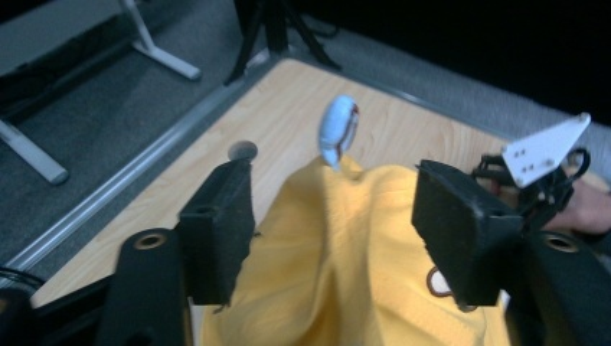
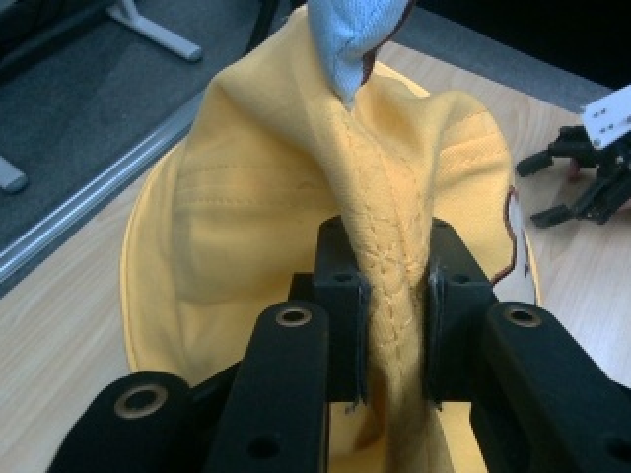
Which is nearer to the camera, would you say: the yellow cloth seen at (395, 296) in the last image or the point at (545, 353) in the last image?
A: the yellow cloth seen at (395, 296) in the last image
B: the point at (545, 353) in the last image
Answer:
B: the point at (545, 353) in the last image
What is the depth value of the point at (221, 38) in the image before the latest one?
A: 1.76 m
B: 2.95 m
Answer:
A: 1.76 m
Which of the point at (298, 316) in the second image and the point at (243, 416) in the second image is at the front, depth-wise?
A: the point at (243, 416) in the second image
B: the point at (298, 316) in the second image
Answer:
A: the point at (243, 416) in the second image
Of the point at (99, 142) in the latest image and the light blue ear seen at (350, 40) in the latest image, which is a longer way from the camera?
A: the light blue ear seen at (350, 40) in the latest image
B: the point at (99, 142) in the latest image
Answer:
B: the point at (99, 142) in the latest image
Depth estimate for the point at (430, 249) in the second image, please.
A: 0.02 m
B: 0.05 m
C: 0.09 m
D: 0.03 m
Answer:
C: 0.09 m
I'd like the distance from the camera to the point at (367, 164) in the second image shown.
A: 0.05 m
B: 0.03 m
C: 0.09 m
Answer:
C: 0.09 m
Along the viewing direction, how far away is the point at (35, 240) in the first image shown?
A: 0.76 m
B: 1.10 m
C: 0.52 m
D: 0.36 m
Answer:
B: 1.10 m
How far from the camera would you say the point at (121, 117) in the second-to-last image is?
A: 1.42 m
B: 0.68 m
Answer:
A: 1.42 m
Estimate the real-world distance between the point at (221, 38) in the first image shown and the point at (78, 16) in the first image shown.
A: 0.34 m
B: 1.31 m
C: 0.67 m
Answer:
C: 0.67 m
